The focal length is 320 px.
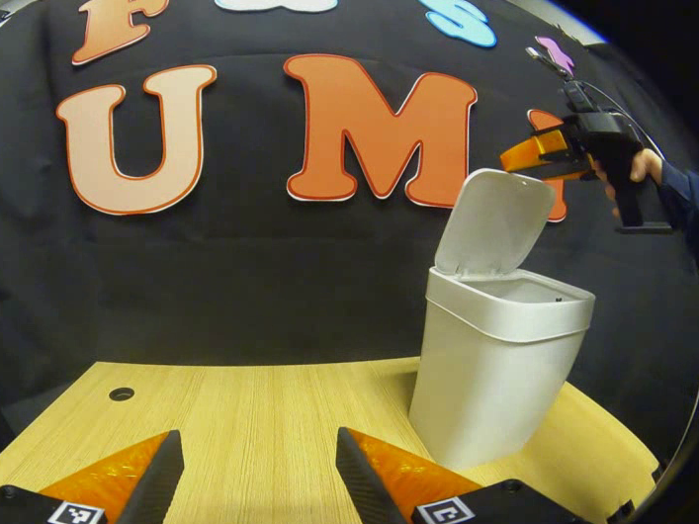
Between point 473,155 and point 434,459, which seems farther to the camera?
point 473,155

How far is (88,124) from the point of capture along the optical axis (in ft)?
1.14

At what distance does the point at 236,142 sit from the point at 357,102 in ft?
0.71

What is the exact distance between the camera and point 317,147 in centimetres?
48.7

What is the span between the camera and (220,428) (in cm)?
42.1

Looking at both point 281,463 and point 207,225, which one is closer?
point 281,463

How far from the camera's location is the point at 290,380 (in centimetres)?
59.9

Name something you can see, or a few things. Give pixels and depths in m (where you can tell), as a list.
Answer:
- white garbage bin [493, 372]: 0.333 m
- table [256, 411]: 0.486 m
- dark sleeve [696, 214]

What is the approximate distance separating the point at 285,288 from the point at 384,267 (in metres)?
0.19

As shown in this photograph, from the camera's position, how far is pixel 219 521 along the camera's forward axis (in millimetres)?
236

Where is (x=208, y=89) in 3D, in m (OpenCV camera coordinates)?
(-0.195, -0.326, 0.403)

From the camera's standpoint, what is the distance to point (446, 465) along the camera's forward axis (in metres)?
0.38

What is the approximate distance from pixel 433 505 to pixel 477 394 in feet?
1.08

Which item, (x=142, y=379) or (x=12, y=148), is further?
(x=142, y=379)

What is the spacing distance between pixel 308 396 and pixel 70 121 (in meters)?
0.74

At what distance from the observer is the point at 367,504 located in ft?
0.28

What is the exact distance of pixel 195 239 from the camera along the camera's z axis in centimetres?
48.2

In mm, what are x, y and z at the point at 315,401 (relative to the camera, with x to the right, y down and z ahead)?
(-51, 297, 542)
